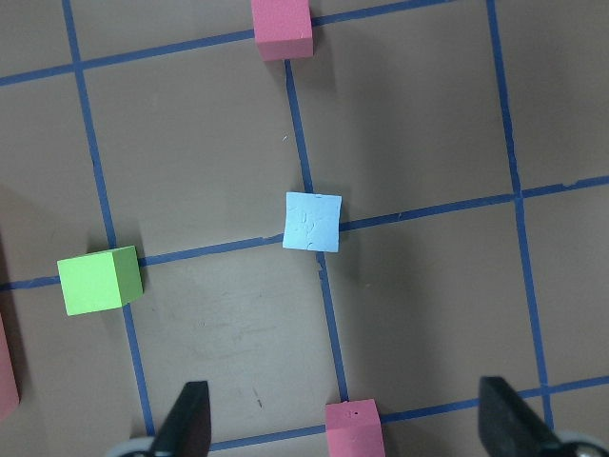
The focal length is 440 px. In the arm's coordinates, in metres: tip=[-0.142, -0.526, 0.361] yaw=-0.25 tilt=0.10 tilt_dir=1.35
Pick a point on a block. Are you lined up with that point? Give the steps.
Block: at (100, 281)
Spot straight below the gripper: (321, 274)
Error right in the picture ≈ -0.237 m
Error up in the picture ≈ 0.002 m
Picture right, in the arm's axes = (cos(yaw), sin(yaw)) = (cos(-0.25), sin(-0.25)) = (0.969, -0.247)
Picture up, in the arm's axes = (-sin(yaw), cos(yaw)) = (0.247, 0.969)
Move = error right × picture right + error up × picture up = -0.237 × (0.969, -0.247) + 0.002 × (0.247, 0.969) = (-0.229, 0.060) m
New position = tip + move = (-0.142, -0.526) + (-0.229, 0.060) = (-0.371, -0.466) m
Length of the move = √((-0.229)² + 0.060²) = 0.237 m
Lined up (within 0.02 m)? 0.237 ≥ 0.02, so no
